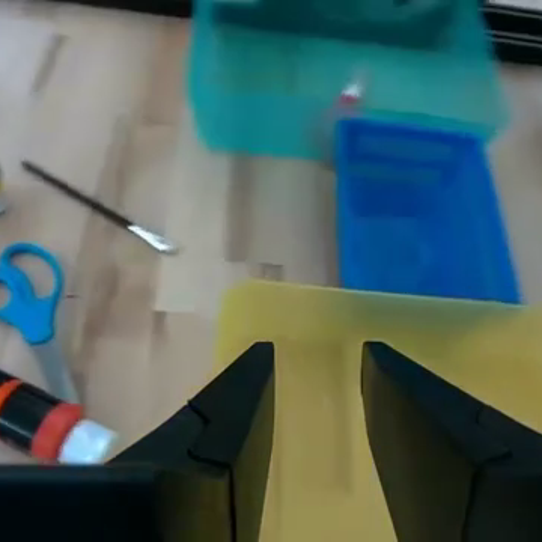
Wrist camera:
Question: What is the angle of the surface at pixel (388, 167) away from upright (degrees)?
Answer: About 10 deg

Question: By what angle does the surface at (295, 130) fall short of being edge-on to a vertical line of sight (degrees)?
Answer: About 1 deg

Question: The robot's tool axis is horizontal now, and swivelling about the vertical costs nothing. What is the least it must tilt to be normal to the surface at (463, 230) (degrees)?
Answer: About 7 deg

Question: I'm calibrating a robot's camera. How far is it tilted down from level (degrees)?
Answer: About 59 deg

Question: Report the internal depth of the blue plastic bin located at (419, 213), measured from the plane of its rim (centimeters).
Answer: About 5.7 centimeters

